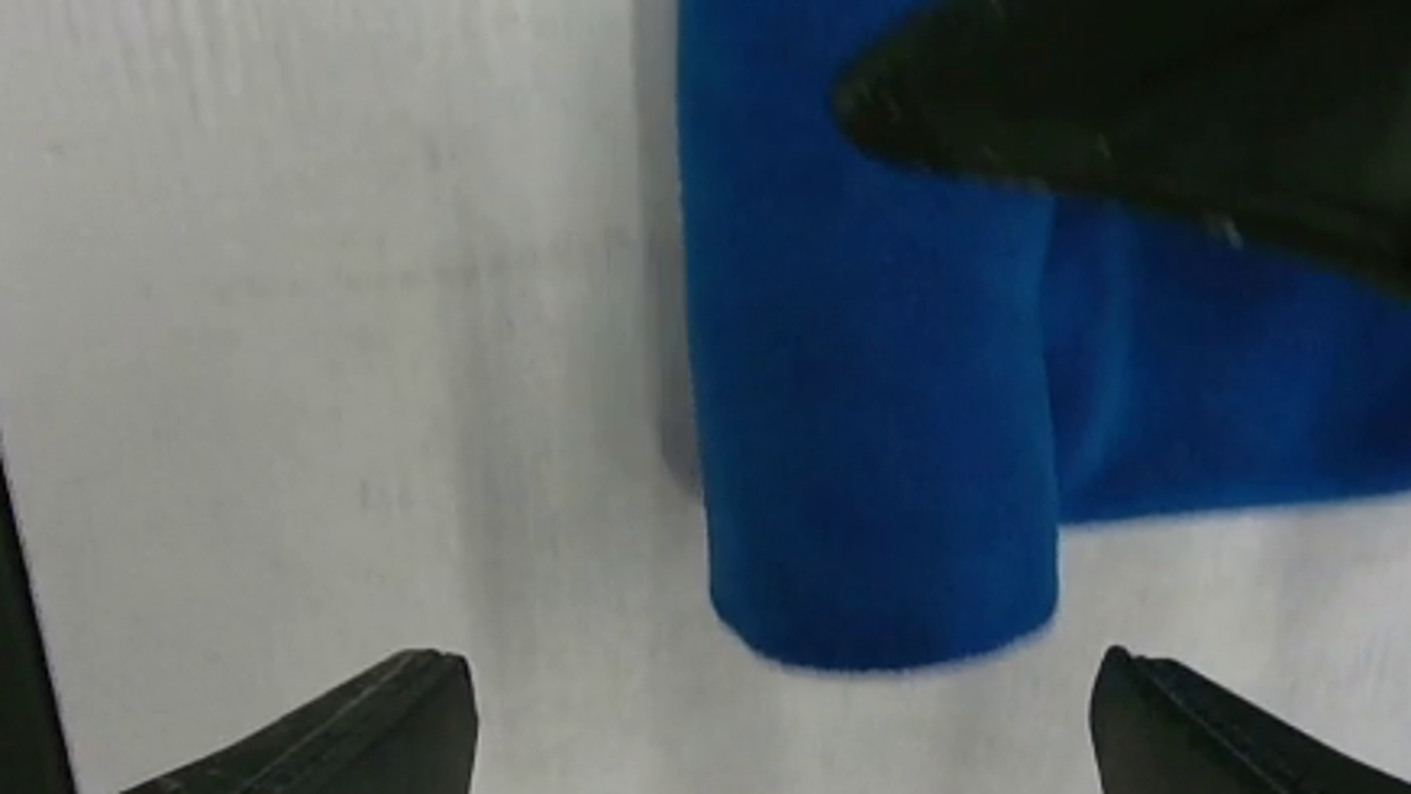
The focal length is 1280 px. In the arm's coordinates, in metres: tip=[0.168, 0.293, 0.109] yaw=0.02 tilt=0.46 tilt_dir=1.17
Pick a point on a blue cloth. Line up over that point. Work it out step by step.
Blue cloth: at (944, 369)
Going straight down, the gripper lands at: (659, 369)
Gap right in the picture ≈ 0.041 m
Gap up in the picture ≈ 0.012 m
Picture right, in the arm's axes = (cos(yaw), sin(yaw)) = (cos(0.02), sin(0.02)) = (1.000, 0.020)
Picture up, in the arm's axes = (-sin(yaw), cos(yaw)) = (-0.020, 1.000)
Move = gap right · picture right + gap up · picture up = 0.041 · (1.000, 0.020) + 0.012 · (-0.020, 1.000) = (0.041, 0.013) m
Target = tip + move = (0.168, 0.293) + (0.041, 0.013) = (0.209, 0.306) m
Length of the move = √(0.041² + 0.013²) = 0.043 m
Lined up to begin with (within 0.02 m)? 0.043 ≥ 0.02, so no
